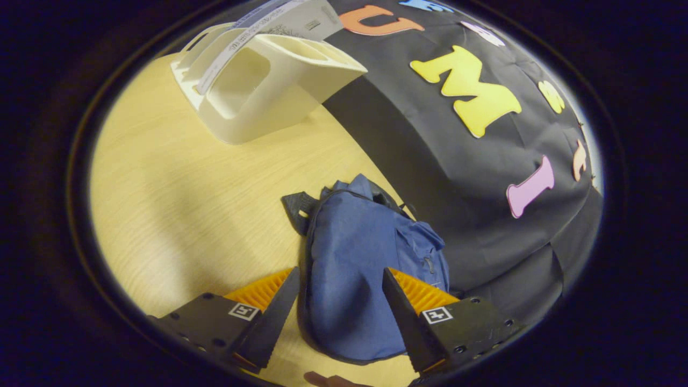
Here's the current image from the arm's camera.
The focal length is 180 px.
Question: Where along the depth axis is pixel 313,241, counting from the camera?
Answer: 18.5 centimeters

Question: the camera and pixel 353,164 more than 20 centimeters apart? Reply YES or NO.
Answer: YES

Question: Between pixel 430,208 and pixel 229,308, which is at greater depth?
Answer: pixel 430,208

Question: I'd like the distance from the camera to pixel 247,241.
Answer: 15.0 centimeters

